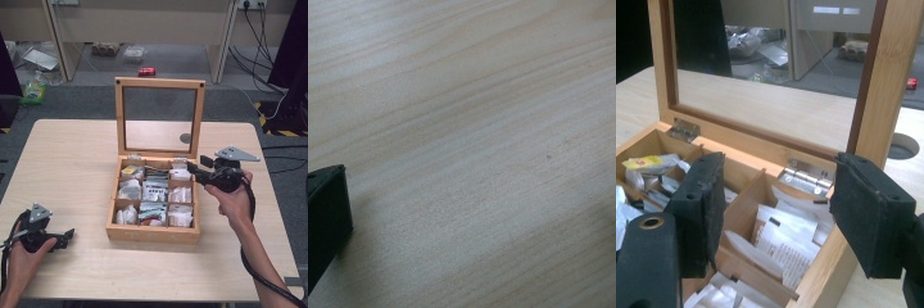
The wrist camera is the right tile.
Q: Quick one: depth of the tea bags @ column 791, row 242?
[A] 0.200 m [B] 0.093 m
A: A
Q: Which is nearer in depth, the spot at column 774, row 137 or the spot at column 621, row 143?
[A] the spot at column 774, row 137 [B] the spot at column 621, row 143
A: A
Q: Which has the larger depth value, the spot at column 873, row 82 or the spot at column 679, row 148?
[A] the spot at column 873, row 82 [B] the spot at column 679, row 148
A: B
